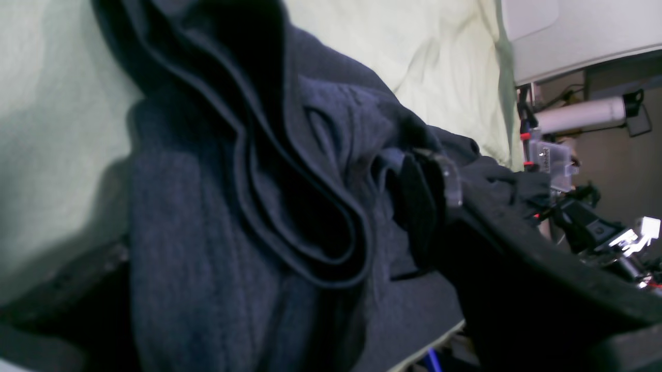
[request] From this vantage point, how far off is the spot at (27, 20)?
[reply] 69 mm.
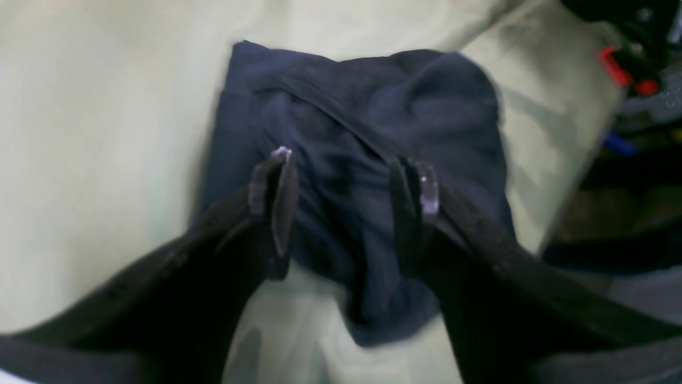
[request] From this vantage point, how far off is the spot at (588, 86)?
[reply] 344 mm.
